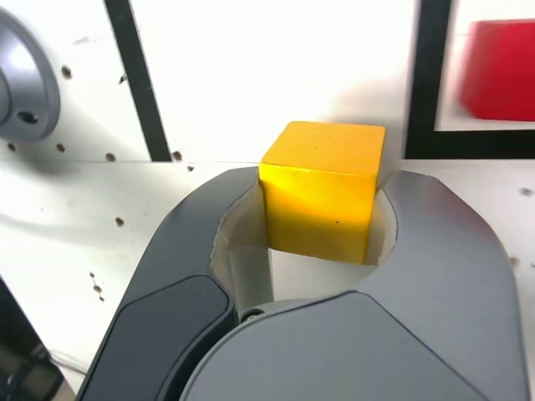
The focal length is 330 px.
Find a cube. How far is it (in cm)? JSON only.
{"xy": [323, 189], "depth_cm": 10.6}
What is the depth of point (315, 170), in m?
0.105
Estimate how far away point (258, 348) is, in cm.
5.6
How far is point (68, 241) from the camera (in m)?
0.346
